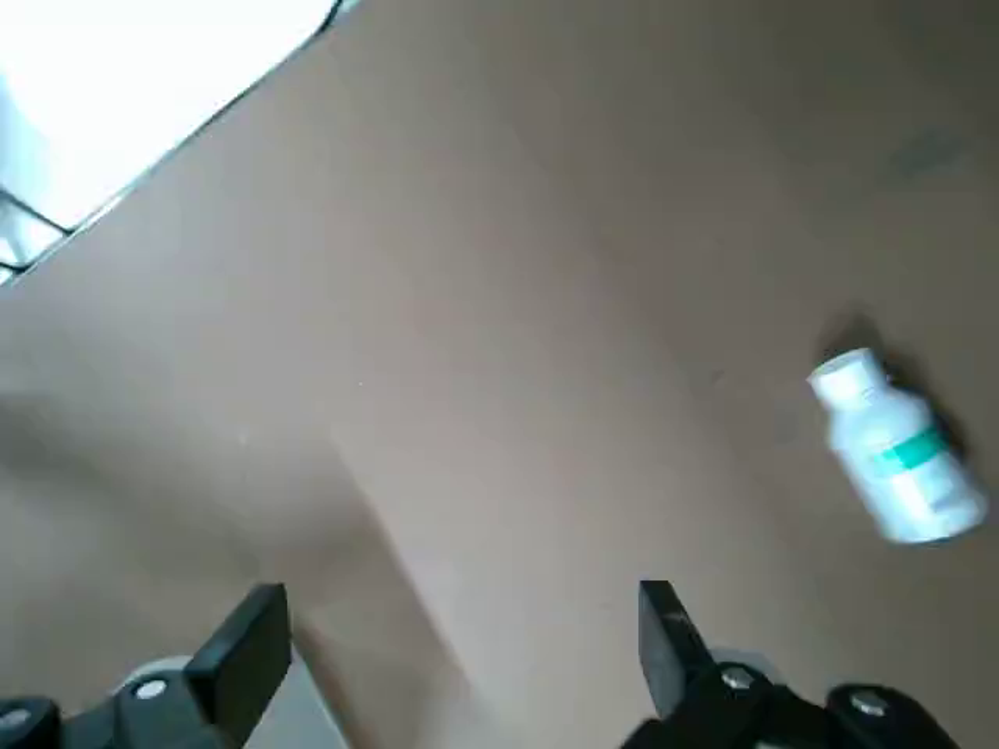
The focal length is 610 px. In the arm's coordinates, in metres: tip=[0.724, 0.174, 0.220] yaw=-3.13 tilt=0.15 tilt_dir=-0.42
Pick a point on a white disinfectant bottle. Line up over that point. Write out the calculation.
White disinfectant bottle: pixel (921, 495)
Where the gripper would land: (535, 448)
Error right in the picture: about 0.200 m
Error up in the picture: about -0.015 m
Picture right, in the arm's axes = (cos(yaw), sin(yaw)) = (cos(-3.13), sin(-3.13)) = (-1.000, -0.012)
Picture up, in the arm's axes = (-sin(yaw), cos(yaw)) = (0.012, -1.000)
Move = error right * picture right + error up * picture up = 0.200 * (-1.000, -0.012) + (-0.015) * (0.012, -1.000) = (-0.200, 0.013) m
New position = tip + move = (0.724, 0.174) + (-0.200, 0.013) = (0.524, 0.187) m
Distance to move = sqrt((-0.200)^2 + 0.013^2) = 0.200 m
Already lined up (within 0.02 m)? 0.200 >= 0.02, so no
